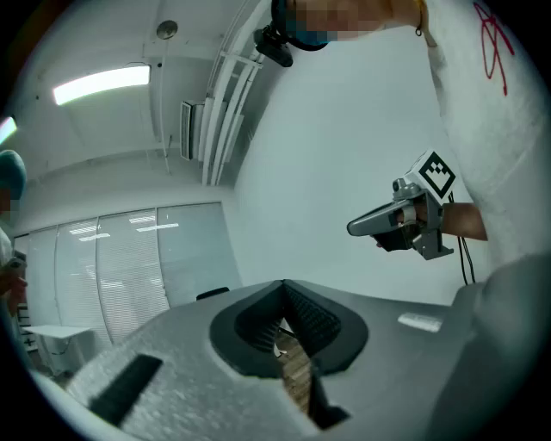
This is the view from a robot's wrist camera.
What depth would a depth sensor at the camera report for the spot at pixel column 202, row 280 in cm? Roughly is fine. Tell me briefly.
Around 140 centimeters.

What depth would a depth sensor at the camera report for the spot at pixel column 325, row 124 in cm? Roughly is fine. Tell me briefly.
Around 44 centimeters.

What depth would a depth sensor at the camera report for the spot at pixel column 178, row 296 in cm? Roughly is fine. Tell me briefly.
Around 128 centimeters.

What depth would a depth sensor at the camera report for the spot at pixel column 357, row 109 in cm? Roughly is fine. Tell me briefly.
Around 31 centimeters.

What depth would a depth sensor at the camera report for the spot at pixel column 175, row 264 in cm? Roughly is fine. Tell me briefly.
Around 135 centimeters.

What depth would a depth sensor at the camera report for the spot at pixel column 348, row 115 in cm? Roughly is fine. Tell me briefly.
Around 35 centimeters.

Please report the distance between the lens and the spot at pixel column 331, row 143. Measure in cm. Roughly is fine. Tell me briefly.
Its depth is about 43 centimeters.

